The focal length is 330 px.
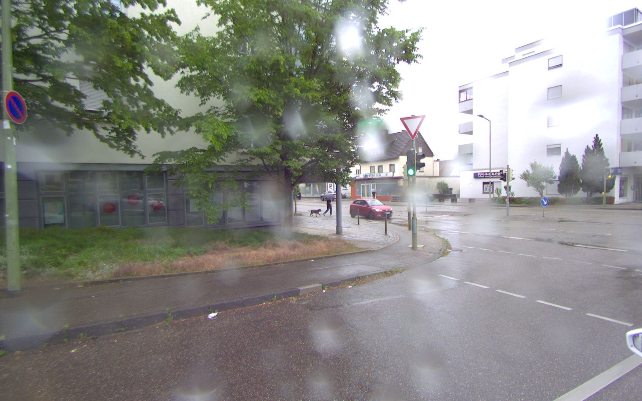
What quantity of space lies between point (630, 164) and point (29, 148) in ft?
143

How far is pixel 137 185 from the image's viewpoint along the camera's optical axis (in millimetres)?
10894

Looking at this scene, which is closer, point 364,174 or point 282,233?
point 282,233

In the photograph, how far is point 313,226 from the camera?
57.4 ft

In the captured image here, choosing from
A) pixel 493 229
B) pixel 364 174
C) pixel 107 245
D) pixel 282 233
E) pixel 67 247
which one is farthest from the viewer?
pixel 364 174

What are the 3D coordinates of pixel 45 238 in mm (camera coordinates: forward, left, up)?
(6902, 5823, -714)

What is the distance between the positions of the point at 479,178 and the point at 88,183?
39.2m

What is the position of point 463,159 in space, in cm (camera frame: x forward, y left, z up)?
(4422, -1887, 554)

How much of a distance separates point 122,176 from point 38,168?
2024 mm

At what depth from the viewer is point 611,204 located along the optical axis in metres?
25.5

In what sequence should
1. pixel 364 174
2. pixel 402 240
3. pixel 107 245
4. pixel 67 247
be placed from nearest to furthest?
pixel 67 247 → pixel 107 245 → pixel 402 240 → pixel 364 174

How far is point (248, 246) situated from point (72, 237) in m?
3.90

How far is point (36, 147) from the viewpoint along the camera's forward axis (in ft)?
30.2

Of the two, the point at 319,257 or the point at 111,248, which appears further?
the point at 319,257

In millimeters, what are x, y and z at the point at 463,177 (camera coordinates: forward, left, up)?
(41236, -17546, 3005)

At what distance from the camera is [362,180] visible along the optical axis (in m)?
54.5

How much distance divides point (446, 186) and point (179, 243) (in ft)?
151

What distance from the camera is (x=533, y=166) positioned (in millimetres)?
32071

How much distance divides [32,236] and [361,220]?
16238mm

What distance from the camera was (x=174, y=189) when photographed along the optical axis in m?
11.2

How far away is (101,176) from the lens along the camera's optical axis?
10333 mm

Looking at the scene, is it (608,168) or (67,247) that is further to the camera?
(608,168)

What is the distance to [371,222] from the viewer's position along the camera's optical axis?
1950 cm
